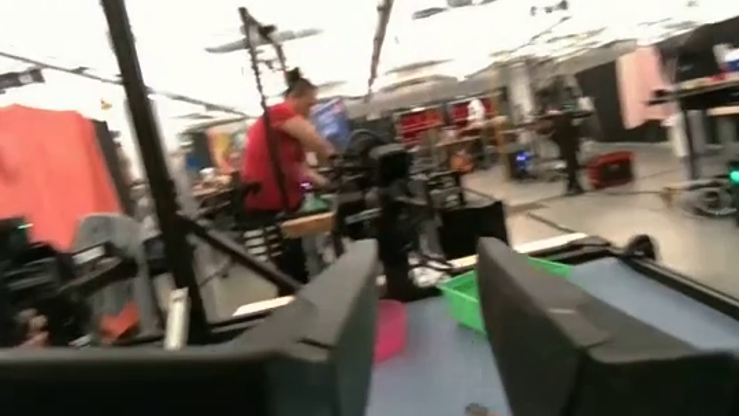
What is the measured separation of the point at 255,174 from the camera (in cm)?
238.3

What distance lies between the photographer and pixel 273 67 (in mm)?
3455

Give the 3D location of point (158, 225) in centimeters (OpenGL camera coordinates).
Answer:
(-35.3, -2.8, -75.3)

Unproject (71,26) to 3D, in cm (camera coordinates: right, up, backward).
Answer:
(-205.1, 125.2, -305.1)

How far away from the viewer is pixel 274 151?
231.0 cm

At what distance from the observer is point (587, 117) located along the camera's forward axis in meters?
4.70

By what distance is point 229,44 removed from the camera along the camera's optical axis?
4086mm

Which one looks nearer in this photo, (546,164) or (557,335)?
(557,335)

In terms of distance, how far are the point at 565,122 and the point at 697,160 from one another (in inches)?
49.01

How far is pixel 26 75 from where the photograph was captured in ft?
9.92

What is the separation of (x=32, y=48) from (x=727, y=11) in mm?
5339

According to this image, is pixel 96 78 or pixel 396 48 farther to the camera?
pixel 396 48

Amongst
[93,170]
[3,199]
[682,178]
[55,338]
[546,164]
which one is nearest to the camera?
[55,338]

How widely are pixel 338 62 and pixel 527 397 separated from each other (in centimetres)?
474.4

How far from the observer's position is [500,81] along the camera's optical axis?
15.931 ft

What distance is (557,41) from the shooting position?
4.63 meters

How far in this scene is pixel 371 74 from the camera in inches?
185.28

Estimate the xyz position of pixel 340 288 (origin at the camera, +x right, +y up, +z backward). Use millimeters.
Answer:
(-5, -14, -79)

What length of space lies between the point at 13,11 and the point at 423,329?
3.46 metres

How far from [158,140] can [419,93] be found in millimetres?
4419

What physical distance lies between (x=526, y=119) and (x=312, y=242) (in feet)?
11.73

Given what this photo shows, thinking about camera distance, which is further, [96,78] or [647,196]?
[647,196]

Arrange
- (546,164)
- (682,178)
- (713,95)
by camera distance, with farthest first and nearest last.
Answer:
(546,164) → (682,178) → (713,95)
